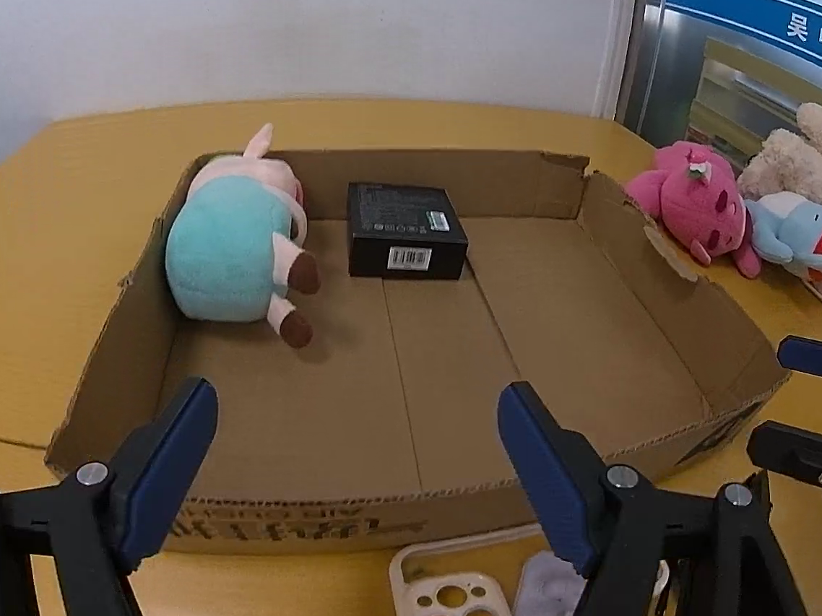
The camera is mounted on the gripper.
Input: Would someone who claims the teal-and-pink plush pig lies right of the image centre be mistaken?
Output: yes
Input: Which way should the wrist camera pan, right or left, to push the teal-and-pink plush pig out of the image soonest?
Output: right
